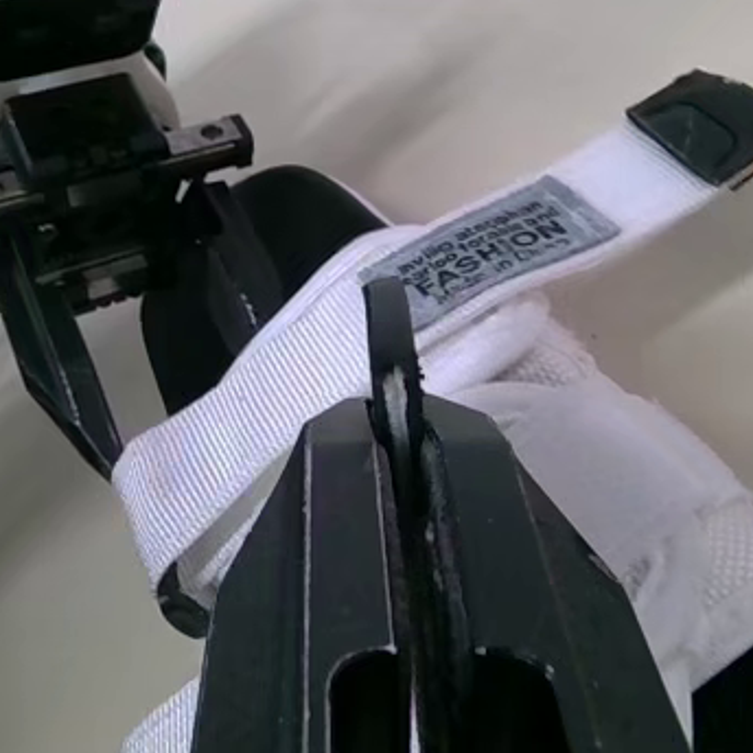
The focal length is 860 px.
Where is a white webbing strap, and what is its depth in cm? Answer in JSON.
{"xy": [469, 268], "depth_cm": 14.2}
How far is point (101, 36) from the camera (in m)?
0.18
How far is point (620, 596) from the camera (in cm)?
6.7
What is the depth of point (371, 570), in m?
0.07
